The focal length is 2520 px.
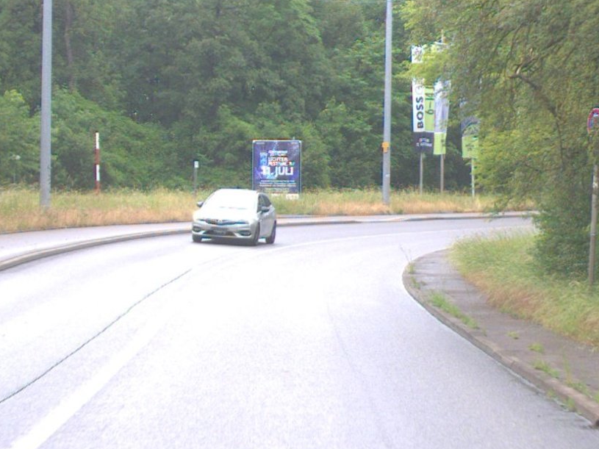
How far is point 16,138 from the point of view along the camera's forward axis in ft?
246

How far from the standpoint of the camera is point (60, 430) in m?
17.5

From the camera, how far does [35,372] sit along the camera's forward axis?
22.9m

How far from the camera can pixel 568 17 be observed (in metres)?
35.3

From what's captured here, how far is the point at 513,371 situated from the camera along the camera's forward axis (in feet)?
83.0

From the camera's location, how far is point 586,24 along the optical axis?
35252mm

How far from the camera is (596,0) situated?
119 feet
